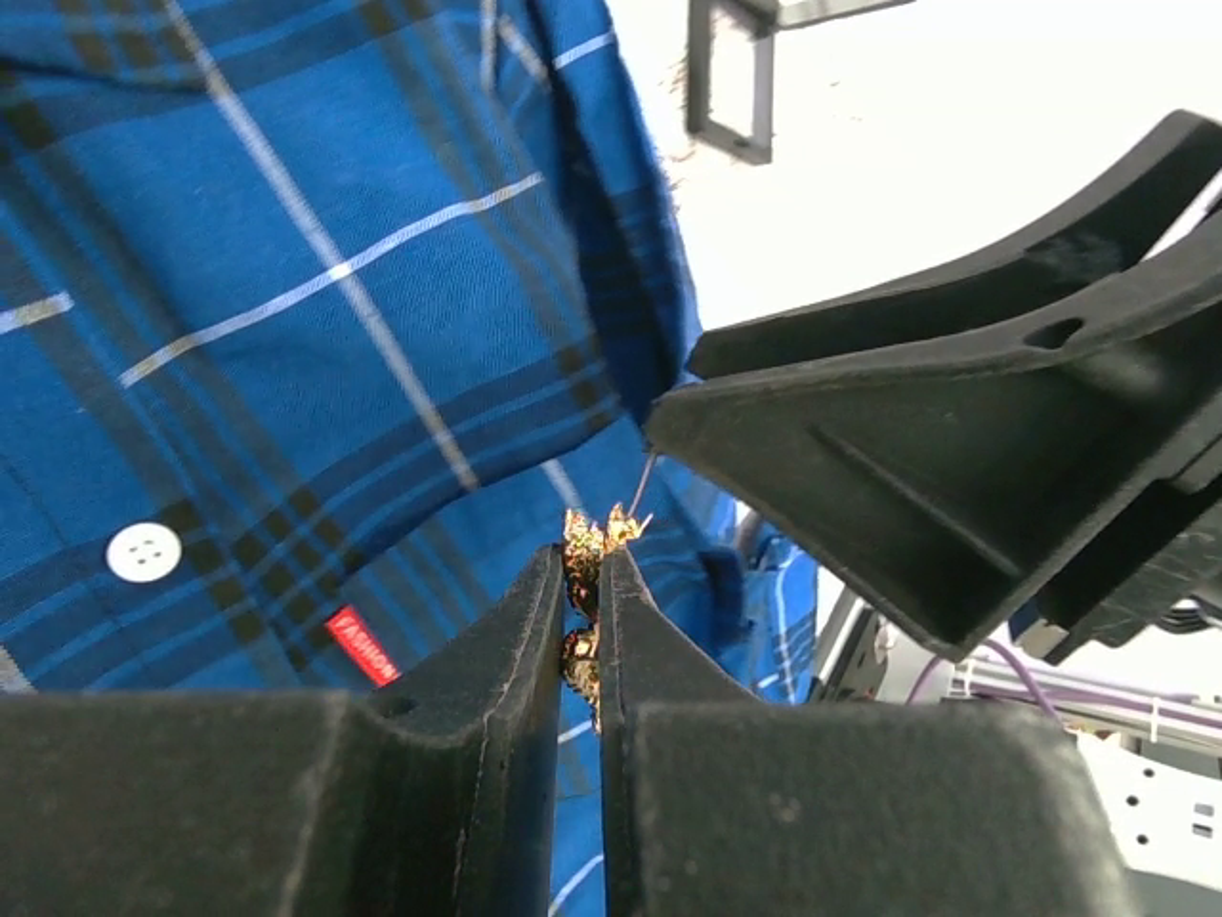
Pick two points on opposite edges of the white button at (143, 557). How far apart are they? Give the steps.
Physical size ≈ 1.2 cm
Opposite edges: (143, 524), (143, 581)
Size in pixels = 581 - 524 = 57 px
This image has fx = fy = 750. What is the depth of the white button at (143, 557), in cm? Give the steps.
Depth = focal length · physical size / size in pixels = 750 · 1.2 / 57 = 15.8 cm
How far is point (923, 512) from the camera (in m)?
0.15
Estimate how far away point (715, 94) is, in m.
0.34
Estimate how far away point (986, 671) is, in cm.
75.2
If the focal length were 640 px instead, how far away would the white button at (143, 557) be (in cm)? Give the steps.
Depth = focal length · physical size / size in pixels = 640 · 1.2 / 57 = 13.5 cm
